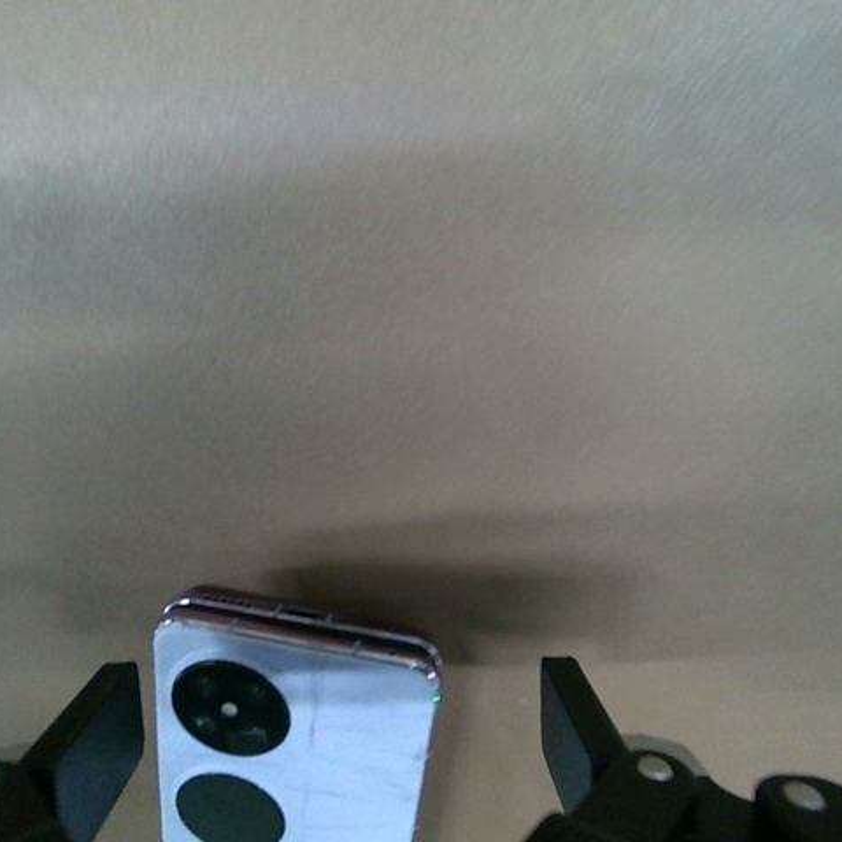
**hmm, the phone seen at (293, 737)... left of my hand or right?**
left

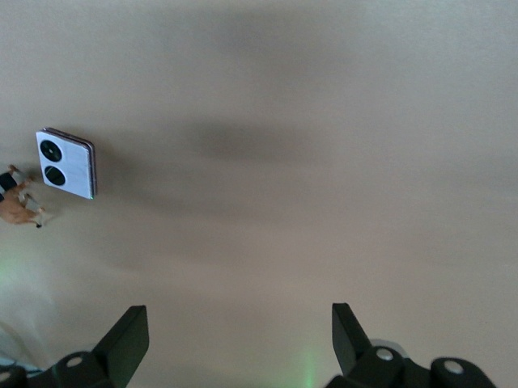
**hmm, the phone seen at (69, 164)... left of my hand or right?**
left

